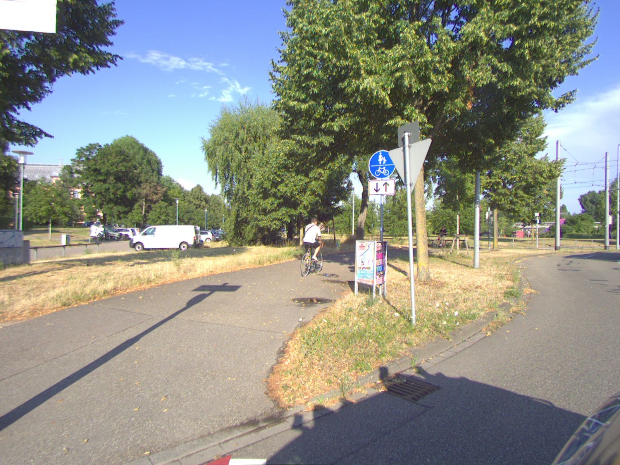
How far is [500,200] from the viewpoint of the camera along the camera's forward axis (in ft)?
85.2

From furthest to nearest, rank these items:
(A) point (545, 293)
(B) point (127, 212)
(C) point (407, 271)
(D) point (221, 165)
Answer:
(B) point (127, 212), (D) point (221, 165), (C) point (407, 271), (A) point (545, 293)

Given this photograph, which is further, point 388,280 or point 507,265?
point 507,265

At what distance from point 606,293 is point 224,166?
2265cm

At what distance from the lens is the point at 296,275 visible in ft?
39.1

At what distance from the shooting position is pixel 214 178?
2802cm

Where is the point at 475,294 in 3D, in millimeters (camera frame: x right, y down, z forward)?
(3592, 1299, 8609)

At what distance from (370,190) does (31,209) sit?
36.0 m

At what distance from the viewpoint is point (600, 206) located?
50700mm

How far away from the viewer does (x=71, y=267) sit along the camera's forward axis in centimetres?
1208

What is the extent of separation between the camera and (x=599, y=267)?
16.3 metres

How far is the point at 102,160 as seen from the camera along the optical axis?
7059 centimetres

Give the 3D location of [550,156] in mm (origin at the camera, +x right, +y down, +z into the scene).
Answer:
(17433, -5293, 28805)

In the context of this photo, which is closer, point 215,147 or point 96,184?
point 215,147

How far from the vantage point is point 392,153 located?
634 centimetres

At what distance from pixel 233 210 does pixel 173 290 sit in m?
21.1

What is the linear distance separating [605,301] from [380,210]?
68552 mm

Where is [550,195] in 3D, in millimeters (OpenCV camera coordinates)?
(27765, -4114, 46044)

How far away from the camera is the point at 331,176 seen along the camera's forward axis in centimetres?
2168

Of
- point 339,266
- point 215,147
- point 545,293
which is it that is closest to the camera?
point 545,293

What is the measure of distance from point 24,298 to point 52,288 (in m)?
1.15

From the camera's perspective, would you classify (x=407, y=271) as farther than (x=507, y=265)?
No

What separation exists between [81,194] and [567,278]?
238 ft
